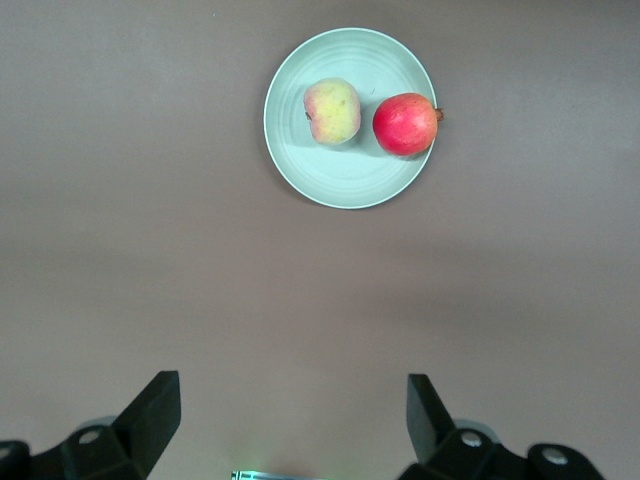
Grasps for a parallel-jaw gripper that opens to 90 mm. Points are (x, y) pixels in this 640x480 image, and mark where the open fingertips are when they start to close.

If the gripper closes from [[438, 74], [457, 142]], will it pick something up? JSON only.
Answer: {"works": false, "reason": "misses"}

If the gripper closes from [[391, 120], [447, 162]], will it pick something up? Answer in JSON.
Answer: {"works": false, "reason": "finger_hits_object"}

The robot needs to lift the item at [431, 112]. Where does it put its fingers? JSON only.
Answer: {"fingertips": [[399, 87], [410, 160]]}

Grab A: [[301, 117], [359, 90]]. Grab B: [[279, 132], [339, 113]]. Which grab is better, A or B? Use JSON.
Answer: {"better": "A", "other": "finger_hits_object"}

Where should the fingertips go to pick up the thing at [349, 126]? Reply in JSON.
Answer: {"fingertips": [[298, 95], [364, 128]]}

